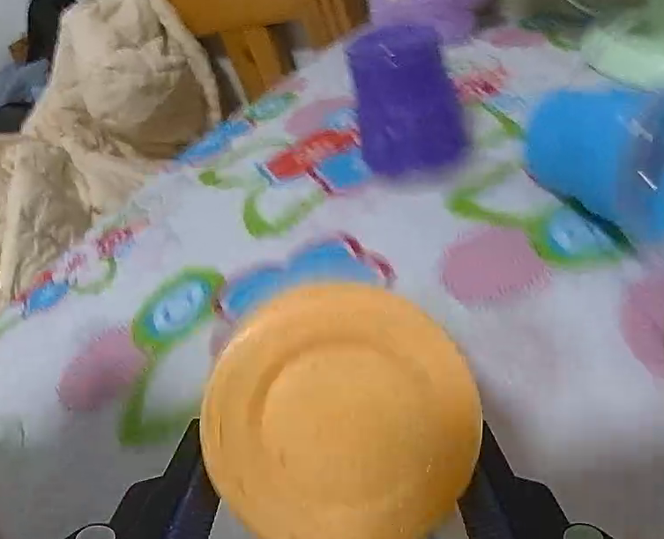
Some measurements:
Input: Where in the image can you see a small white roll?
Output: small white roll not found
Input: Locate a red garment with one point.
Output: not in frame
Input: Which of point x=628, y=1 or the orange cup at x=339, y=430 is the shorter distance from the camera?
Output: the orange cup at x=339, y=430
